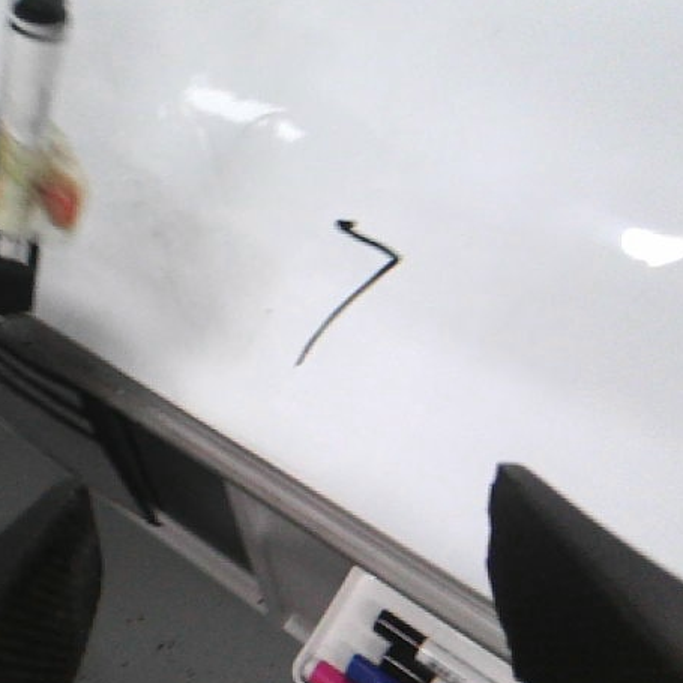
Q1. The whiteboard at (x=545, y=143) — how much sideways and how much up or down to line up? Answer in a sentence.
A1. The horizontal and vertical correction to target the whiteboard at (x=545, y=143) is 3.7 inches to the right and 1.6 inches up.

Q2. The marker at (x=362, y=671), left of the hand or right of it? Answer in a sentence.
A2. With respect to the fingers, the marker at (x=362, y=671) is located on the right.

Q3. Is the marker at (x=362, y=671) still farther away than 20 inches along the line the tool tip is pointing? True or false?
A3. false

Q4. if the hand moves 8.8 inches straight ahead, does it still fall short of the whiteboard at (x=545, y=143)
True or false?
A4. false

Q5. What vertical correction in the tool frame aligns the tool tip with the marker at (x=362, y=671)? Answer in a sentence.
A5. In end-effector coordinates, the vertical delta from the gripper's pointing axis to the marker at (x=362, y=671) is 10.6 inches down.

